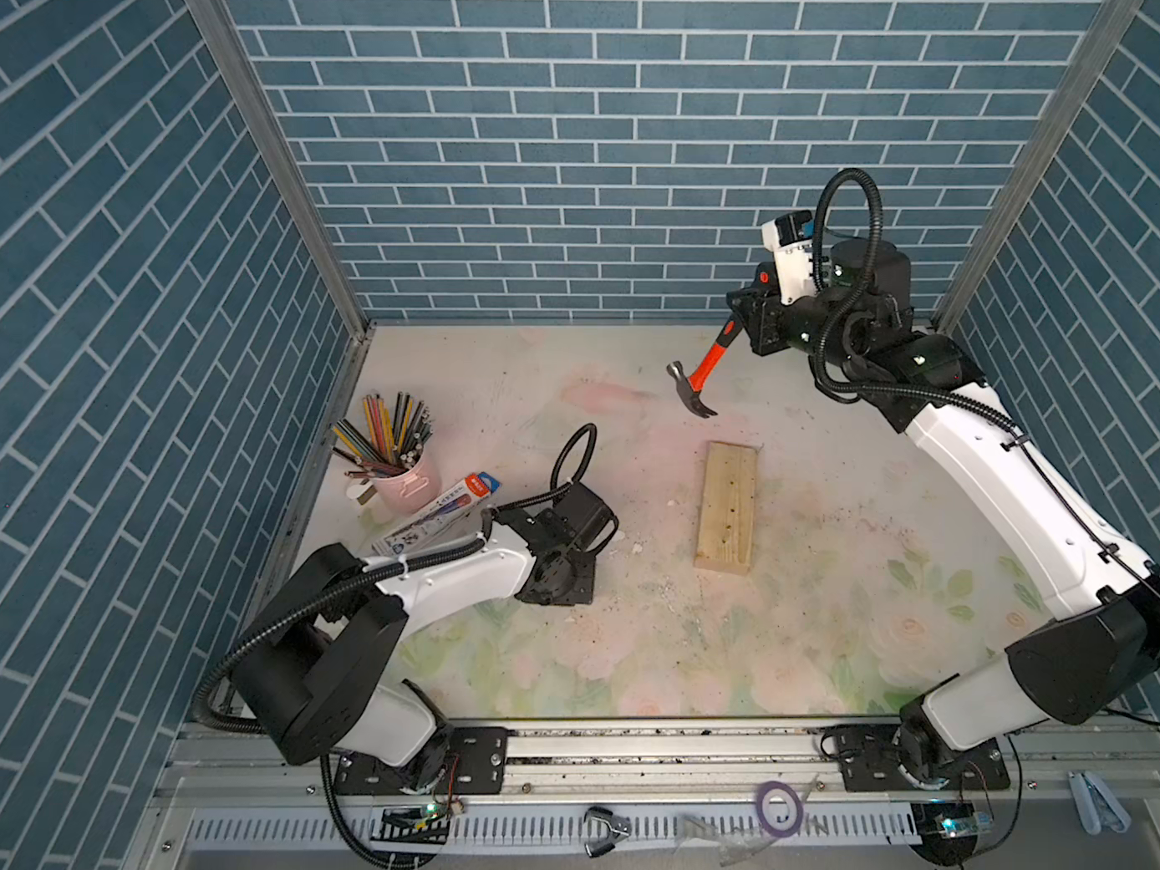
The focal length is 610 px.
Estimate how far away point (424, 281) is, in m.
1.192
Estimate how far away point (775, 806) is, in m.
0.724
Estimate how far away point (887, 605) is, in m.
0.886
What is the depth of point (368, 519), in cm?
96.6
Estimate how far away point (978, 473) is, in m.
0.483
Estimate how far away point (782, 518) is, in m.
0.966
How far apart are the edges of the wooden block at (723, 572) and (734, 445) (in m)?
0.207
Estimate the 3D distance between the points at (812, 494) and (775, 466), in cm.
7.4
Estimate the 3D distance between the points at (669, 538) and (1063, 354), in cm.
66.5
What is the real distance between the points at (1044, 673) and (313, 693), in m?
0.534
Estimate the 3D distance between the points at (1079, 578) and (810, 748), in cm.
49.1
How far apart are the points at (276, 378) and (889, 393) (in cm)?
91.3
